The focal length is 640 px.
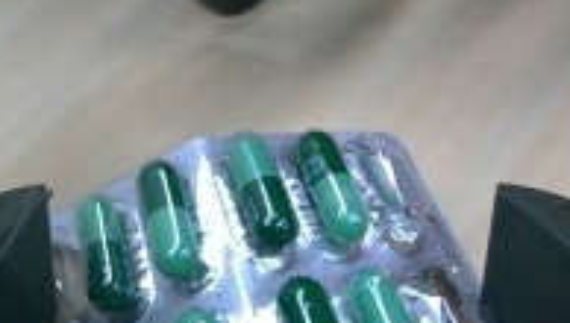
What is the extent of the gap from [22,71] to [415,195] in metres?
0.095

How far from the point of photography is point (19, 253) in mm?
74

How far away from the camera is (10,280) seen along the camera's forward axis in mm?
71

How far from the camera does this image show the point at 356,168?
10.6 cm

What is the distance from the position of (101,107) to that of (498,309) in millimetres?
92

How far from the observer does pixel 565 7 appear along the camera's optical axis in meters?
0.161

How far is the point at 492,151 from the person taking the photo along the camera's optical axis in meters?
0.136

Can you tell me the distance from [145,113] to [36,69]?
3.0 centimetres

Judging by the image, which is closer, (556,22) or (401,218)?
(401,218)

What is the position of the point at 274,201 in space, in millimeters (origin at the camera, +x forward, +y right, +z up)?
(103, -2, -6)

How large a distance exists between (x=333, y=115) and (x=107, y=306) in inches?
2.72

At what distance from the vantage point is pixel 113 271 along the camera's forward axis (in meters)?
0.092

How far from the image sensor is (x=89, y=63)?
0.146 m

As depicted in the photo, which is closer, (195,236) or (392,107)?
(195,236)

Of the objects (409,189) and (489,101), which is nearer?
(409,189)

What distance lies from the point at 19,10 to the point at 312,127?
0.081 meters

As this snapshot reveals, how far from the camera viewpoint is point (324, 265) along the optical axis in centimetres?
10.4

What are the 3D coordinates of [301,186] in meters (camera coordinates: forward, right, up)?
(0.103, 0.002, -0.004)

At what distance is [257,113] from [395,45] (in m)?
0.038

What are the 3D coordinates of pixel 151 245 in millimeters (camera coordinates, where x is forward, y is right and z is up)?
(94, -20, -13)

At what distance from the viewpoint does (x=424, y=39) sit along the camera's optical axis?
0.153 m
